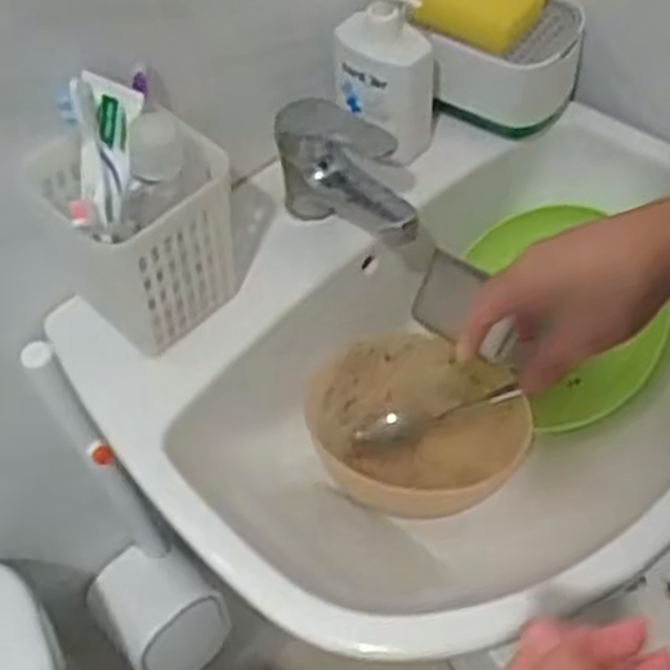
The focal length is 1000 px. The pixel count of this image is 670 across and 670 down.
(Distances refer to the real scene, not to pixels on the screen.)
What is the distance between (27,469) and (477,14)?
517mm

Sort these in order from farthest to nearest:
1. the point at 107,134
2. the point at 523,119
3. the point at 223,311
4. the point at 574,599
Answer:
the point at 523,119, the point at 223,311, the point at 107,134, the point at 574,599

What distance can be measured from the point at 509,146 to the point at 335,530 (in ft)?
1.117

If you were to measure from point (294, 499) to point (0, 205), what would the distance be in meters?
0.297

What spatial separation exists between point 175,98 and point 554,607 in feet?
1.653

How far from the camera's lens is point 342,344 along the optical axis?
0.785m

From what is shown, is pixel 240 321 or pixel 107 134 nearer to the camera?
pixel 107 134

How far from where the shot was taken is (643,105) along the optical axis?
2.661 feet

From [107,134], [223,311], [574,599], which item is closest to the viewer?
[574,599]

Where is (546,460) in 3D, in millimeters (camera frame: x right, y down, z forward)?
(163, 96, 765)

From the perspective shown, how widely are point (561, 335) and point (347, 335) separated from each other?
0.867 ft

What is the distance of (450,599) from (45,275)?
361mm

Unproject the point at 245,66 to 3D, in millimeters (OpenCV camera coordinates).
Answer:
(-74, -221, 815)

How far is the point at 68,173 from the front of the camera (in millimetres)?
670

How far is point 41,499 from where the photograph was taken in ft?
2.866

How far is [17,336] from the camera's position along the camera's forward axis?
2.367ft

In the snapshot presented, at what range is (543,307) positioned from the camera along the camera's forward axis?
0.554 meters

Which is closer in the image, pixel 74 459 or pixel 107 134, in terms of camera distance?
pixel 107 134

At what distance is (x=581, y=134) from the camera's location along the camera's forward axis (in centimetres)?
82.2

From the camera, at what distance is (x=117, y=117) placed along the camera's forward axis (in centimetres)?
64.1

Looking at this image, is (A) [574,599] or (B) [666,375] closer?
(A) [574,599]

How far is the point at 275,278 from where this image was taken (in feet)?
2.444

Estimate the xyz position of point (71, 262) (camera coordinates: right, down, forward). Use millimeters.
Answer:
(-188, -52, 716)
